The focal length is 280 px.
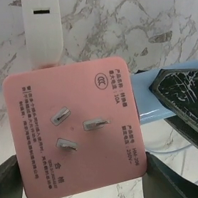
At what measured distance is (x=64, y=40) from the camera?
8.54 inches

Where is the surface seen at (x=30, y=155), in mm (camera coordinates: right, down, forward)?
(-31, 25, 123)

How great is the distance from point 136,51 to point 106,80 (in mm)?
125

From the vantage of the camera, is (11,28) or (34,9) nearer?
(34,9)

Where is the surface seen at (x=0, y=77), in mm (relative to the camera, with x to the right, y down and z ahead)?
(-71, -15, 199)

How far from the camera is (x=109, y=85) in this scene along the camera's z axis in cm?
13.2

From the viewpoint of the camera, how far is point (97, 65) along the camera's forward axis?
0.132 m

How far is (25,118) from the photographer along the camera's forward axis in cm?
12.4

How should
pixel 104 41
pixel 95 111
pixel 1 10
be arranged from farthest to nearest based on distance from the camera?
pixel 104 41 → pixel 1 10 → pixel 95 111

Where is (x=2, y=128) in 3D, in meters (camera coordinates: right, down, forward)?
(-0.073, 0.022, 0.206)

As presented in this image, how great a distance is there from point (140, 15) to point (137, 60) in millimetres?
37

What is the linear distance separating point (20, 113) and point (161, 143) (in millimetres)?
192

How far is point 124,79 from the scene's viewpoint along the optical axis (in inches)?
5.27

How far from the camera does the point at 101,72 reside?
0.132 m

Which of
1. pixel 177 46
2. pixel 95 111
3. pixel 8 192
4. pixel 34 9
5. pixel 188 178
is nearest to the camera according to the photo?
pixel 8 192

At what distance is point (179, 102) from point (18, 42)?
0.123m

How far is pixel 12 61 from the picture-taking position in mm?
201

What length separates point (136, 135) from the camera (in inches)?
5.25

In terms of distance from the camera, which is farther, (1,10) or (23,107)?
(1,10)

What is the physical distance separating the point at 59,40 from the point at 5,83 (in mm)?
45

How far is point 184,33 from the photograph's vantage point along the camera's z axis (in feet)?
0.888

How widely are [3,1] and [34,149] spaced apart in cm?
11.7

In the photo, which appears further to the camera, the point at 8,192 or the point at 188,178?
the point at 188,178
